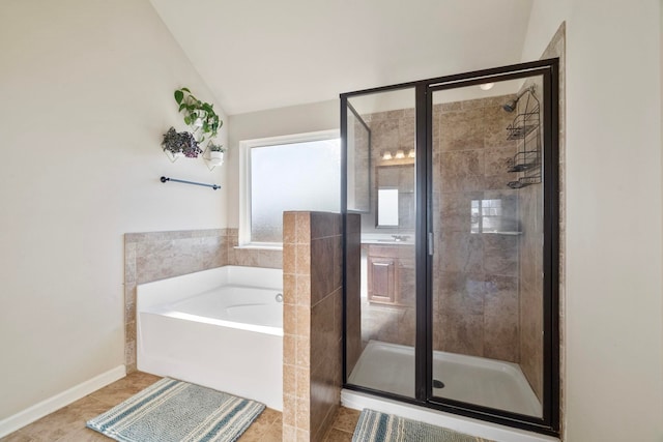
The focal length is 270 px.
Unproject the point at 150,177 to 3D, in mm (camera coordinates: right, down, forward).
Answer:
(-1504, -362, 2266)

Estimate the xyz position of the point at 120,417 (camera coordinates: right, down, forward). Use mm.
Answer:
(-1241, 1158, 1603)

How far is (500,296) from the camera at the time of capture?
2043mm

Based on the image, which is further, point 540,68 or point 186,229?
point 186,229

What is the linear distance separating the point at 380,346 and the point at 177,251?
1964mm

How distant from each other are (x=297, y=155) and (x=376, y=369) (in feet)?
6.99

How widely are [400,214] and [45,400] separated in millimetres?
2582

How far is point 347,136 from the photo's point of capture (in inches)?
74.0

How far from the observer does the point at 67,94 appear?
1753 millimetres

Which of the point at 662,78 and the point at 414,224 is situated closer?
the point at 662,78

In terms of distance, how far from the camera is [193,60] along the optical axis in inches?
103

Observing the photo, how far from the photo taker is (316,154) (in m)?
2.84

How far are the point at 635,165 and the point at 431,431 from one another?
1535 mm

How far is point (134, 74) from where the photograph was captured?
213cm

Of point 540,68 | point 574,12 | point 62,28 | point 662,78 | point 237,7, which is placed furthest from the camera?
point 237,7

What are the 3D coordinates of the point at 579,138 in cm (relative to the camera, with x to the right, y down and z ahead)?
(107, -36, 118)

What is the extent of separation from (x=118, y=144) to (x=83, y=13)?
851mm

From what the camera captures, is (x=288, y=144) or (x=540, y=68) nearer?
(x=540, y=68)

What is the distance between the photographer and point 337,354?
170 centimetres

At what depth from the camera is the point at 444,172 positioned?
2.07 meters

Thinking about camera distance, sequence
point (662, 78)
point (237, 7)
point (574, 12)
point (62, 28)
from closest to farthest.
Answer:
point (662, 78) < point (574, 12) < point (62, 28) < point (237, 7)

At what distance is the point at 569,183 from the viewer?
1276mm

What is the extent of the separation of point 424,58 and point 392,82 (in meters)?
0.30
